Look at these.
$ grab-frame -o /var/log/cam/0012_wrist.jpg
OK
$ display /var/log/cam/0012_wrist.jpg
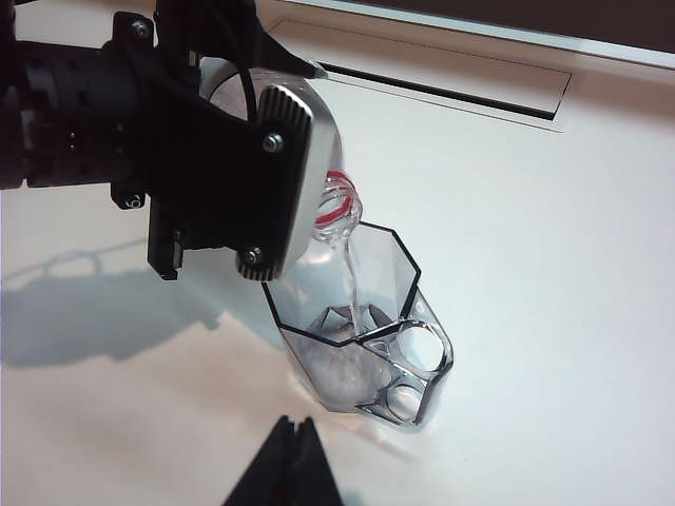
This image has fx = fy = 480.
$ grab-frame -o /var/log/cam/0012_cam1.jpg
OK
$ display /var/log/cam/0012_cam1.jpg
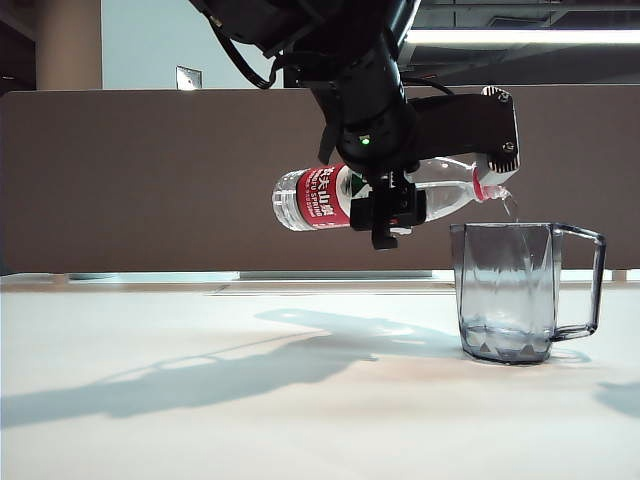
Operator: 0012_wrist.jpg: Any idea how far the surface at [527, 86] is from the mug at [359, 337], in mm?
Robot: 417
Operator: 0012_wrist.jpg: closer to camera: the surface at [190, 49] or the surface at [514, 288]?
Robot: surface at [190, 49]
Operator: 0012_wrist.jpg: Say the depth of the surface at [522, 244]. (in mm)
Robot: 380
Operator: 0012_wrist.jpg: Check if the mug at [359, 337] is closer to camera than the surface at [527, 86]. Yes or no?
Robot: Yes.
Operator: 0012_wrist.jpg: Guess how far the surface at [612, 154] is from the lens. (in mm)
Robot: 442
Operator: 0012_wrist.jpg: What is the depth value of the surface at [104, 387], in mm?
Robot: 322
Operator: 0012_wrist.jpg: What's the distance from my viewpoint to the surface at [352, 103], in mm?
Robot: 517
